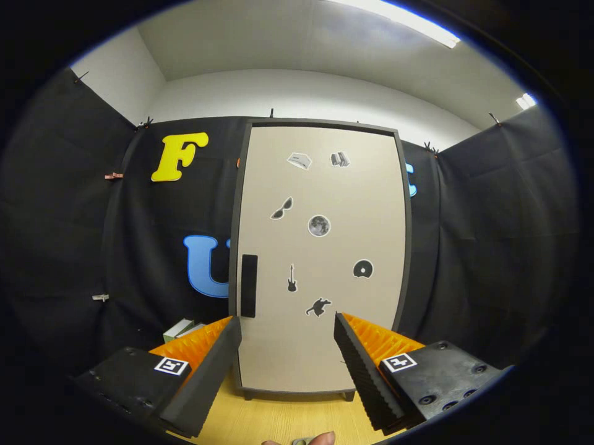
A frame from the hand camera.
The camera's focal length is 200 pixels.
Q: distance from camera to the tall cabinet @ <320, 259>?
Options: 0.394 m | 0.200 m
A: 0.394 m
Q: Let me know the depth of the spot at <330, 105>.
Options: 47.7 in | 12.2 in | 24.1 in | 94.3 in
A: 47.7 in
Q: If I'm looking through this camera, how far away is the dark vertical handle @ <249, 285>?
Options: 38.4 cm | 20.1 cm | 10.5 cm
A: 38.4 cm
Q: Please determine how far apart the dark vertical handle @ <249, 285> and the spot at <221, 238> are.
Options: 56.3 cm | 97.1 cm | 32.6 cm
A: 56.3 cm
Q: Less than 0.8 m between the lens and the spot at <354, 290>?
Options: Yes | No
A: Yes
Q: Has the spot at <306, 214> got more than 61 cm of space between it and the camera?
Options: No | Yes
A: No
